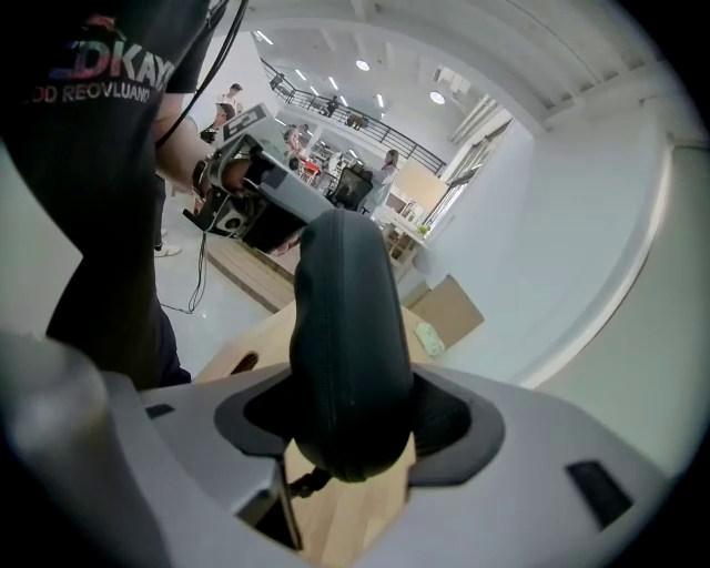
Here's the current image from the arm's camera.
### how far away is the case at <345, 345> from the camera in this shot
77 mm

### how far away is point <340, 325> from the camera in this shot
80 mm

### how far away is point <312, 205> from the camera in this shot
134 mm

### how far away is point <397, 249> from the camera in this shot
2423 mm

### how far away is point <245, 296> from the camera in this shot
1206 mm

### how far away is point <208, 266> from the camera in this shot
1175 mm

